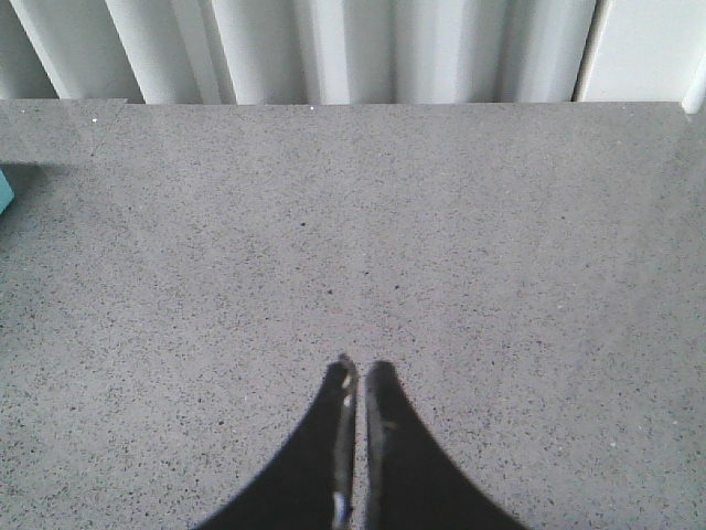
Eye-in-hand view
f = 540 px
line length the spot at <391, 508> to the spot at <645, 114> (cm) = 66.8
dist the spot at <168, 313> to the spot at <353, 453> (cm) = 42.1
range to the spot at <645, 114> (cm) = 62.0
camera range to the spot at <345, 402> (cm) = 9.4
range to the spot at <168, 313> (cm) = 47.7
camera range to the spot at <22, 453> (cm) = 39.8
the spot at <391, 508> depth from viewpoint (cm) = 6.6
